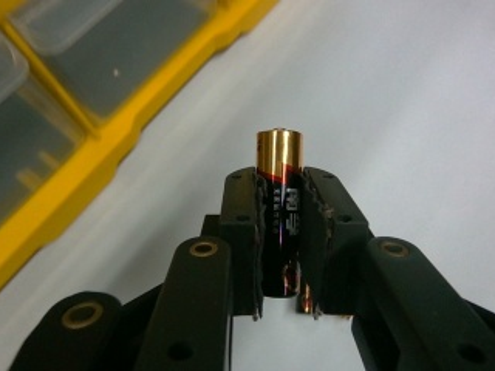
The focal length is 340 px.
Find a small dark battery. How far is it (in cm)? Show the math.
Position in the image: (277, 141)
Edge pixels: (279, 129), (279, 296)
Apparent size = 296 - 129 = 167 px
Physical size ~ 4.5 cm
Depth = focal length * physical size / apparent size = 340 * 4.5 / 167 = 9.2 cm
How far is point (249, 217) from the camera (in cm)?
7.4
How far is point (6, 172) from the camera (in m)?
0.154
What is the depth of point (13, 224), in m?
0.171
